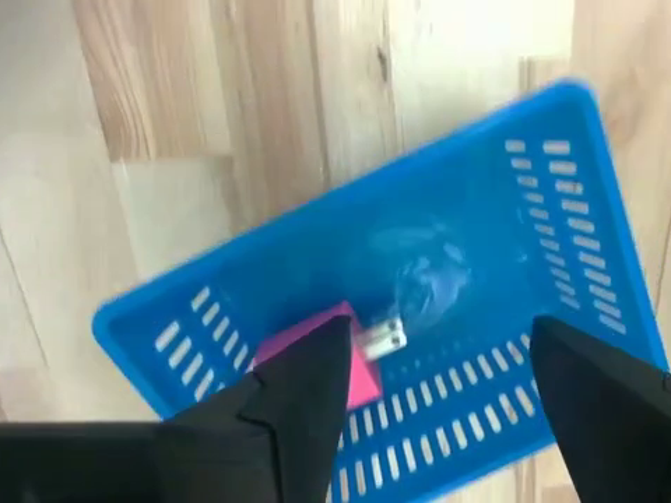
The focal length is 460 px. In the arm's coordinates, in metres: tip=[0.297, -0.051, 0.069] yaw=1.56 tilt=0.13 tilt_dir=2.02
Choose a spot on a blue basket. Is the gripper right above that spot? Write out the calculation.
Blue basket: at (471, 239)
Spot straight below the gripper: (404, 240)
Error right in the picture ≈ 0.029 m
Error up in the picture ≈ -0.001 m
Picture right, in the arm's axes = (cos(yaw), sin(yaw)) = (cos(1.56), sin(1.56)) = (0.011, 1.000)
Picture up, in the arm's axes = (-sin(yaw), cos(yaw)) = (-1.000, 0.011)
Move = error right * picture right + error up * picture up = 0.029 * (0.011, 1.000) + (-0.001) * (-1.000, 0.011) = (0.001, 0.029) m
Target = tip + move = (0.297, -0.051) + (0.001, 0.029) = (0.298, -0.022) m
Length of the move = sqrt(0.001^2 + 0.029^2) = 0.029 m
Lined up (within 0.02 m)? 0.029 >= 0.02, so no
